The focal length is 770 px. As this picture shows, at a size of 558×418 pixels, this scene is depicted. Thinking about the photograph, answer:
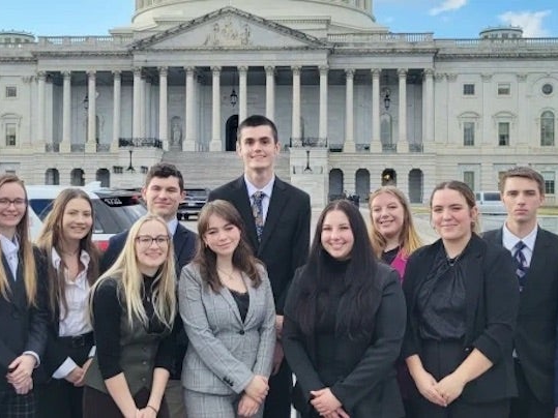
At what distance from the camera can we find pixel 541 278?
6867 mm

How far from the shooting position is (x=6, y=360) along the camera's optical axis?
637 cm

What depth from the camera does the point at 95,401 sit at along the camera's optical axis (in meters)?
6.27

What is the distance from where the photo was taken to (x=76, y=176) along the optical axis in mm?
71804

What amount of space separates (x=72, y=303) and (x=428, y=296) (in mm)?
3141

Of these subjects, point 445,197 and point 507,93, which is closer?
point 445,197

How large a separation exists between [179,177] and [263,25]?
62461 mm

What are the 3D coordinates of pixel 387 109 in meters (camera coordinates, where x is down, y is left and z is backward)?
(-9.52, -10.35, -73.48)

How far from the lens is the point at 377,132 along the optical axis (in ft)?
231

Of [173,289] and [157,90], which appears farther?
[157,90]

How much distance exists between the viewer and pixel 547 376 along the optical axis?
676 centimetres

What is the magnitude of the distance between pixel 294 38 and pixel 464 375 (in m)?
64.0

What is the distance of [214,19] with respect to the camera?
6839 cm

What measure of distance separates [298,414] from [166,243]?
2827 millimetres

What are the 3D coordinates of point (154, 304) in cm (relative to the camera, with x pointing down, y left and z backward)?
(78, 101, -624)

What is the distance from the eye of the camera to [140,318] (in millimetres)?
6142

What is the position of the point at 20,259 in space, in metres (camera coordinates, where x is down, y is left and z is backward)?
(0.45, 2.32, -6.83)

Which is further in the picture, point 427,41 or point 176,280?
point 427,41

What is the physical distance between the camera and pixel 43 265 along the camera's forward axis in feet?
22.5

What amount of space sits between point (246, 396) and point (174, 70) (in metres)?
66.3

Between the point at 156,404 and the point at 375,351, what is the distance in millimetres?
1810
